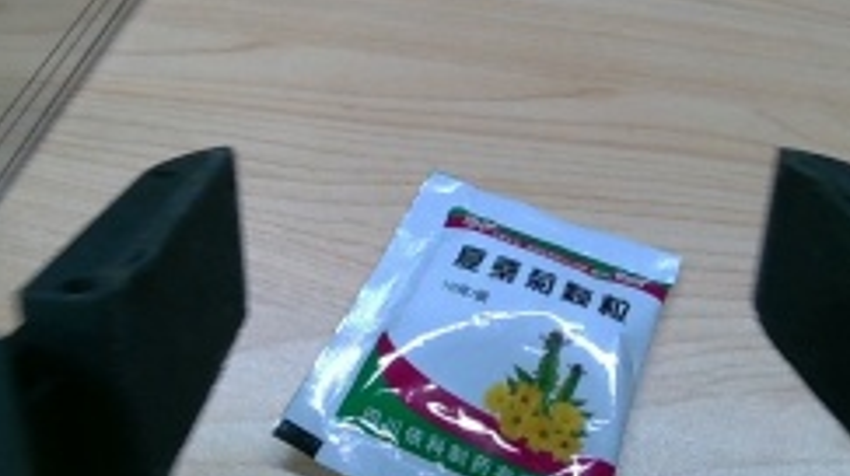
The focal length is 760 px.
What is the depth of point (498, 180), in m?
0.215
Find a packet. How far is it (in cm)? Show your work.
Pixel: (470, 390)
Edge pixels: (360, 295), (626, 420)
Size in the image = √((626 - 360)² + (420 - 295)²) = 294 px
Physical size ≈ 6.7 cm
Distance = focal length × physical size / size in the image = 760 × 6.7 / 294 = 17.3 cm
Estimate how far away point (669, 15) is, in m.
0.264
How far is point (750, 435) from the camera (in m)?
0.168
